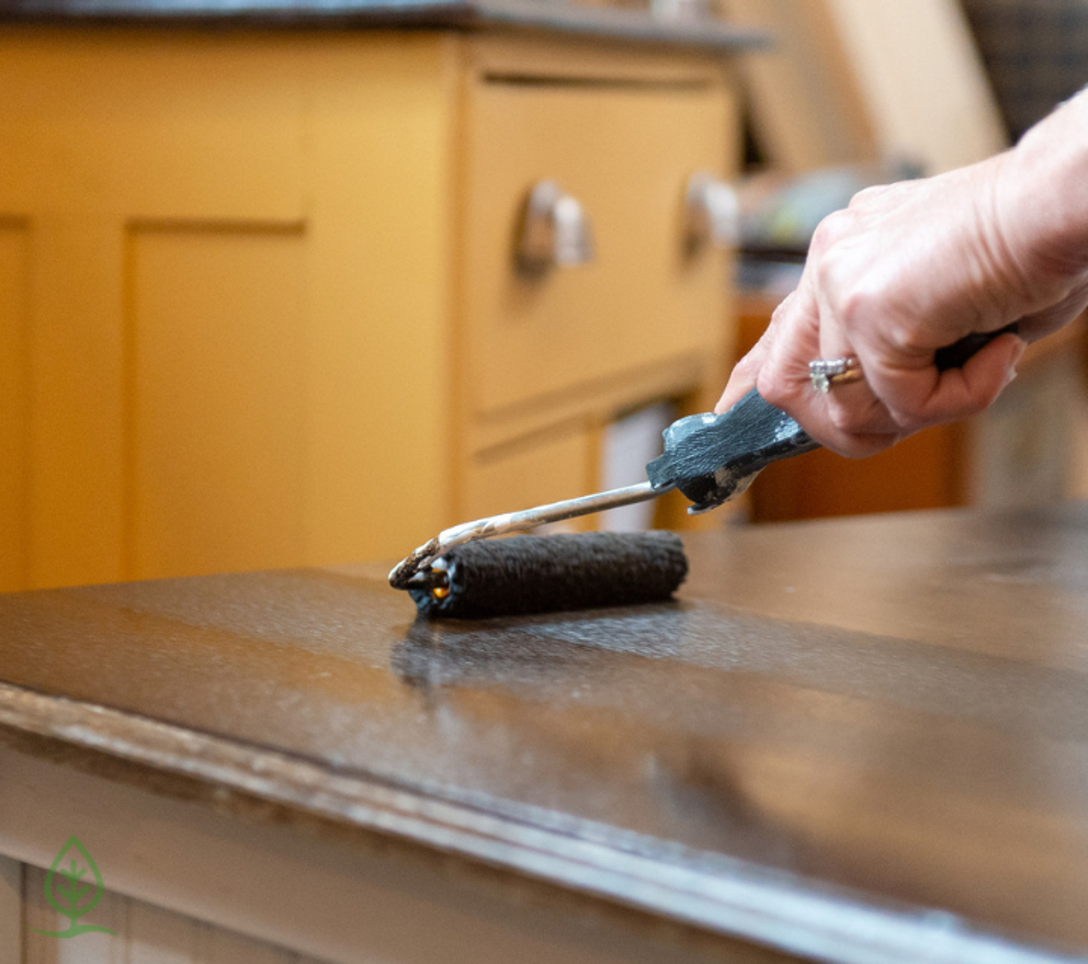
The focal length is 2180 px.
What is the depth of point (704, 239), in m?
1.57
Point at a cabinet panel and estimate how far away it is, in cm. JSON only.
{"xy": [218, 399], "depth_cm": 123.6}
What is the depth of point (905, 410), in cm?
73.9
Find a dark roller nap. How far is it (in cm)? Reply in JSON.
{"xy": [558, 574], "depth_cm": 82.3}
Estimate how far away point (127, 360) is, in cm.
125.0
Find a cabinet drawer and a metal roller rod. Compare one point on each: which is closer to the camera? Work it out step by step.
Cabinet drawer: at (623, 216), depth: about 142.1 cm
Metal roller rod: at (519, 525), depth: about 81.9 cm
Depths: 81.9 < 142.1
Answer: metal roller rod
